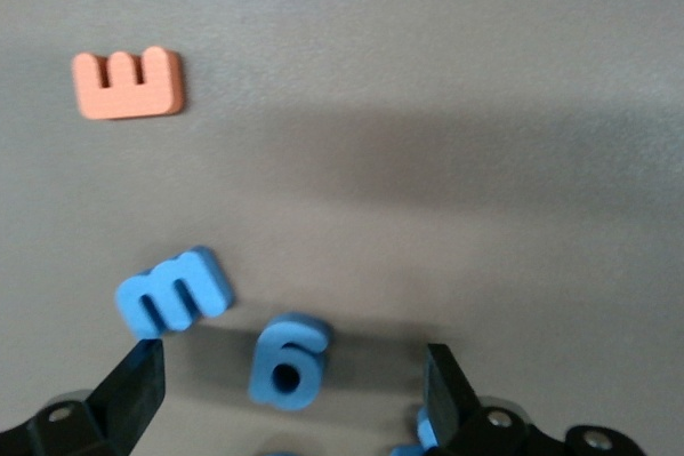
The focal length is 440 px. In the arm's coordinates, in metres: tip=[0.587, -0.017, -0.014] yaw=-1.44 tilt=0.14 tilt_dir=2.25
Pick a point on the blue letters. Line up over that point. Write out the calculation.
Blue letters: pixel (288, 359)
Where the gripper would land: (294, 364)
Gap right in the image ≈ 0.001 m
Gap up in the image ≈ 0.010 m
Image right, in the arm's axes = (cos(yaw), sin(yaw)) = (cos(-1.44), sin(-1.44)) = (0.130, -0.991)
Image up, in the arm's axes = (-sin(yaw), cos(yaw)) = (0.991, 0.130)
Move = gap right * image right + gap up * image up = 0.001 * (0.130, -0.991) + 0.010 * (0.991, 0.130) = (0.010, 0.000) m
Goal = tip + move = (0.587, -0.017) + (0.010, 0.000) = (0.597, -0.017) m
Length of the move = sqrt(0.010^2 + 0.000^2) = 0.010 m
Lined up before moving (within 0.02 m)? 0.010 < 0.02, so yes
